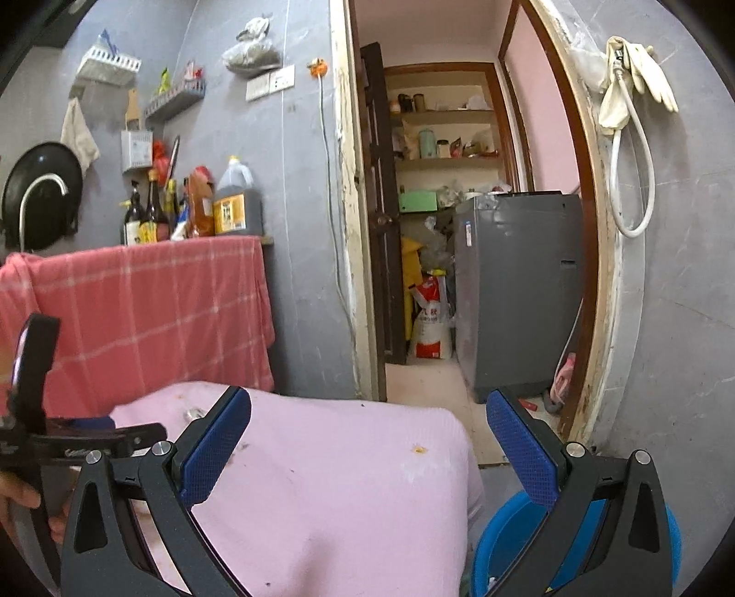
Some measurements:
Q1. Can you estimate how far the spot at x=314, y=153 is from the spot at x=504, y=87? (in inches) No need to be exact. Tell me briefly.
A1. Measured point to point, the spot at x=504, y=87 and the spot at x=314, y=153 are 68 inches apart.

Q2. I need the actual distance from the spot at x=447, y=242 to the spot at x=539, y=425, not the on-screen one. (in inches) No need to be exact. Tell me briefly.
A2. The Euclidean distance from the spot at x=447, y=242 to the spot at x=539, y=425 measures 63 inches.

Q3. Where along the depth axis is the spot at x=314, y=153, counting from the camera? (in inches) No need to be exact. Tell me briefly.
A3. From where the picture was taken, the spot at x=314, y=153 is about 26 inches away.

Q4. How far from the spot at x=496, y=284 is the spot at x=360, y=172? (in inches) No need to be exact. Tell me briefly.
A4. distance from the spot at x=360, y=172 to the spot at x=496, y=284 is roughly 25 inches

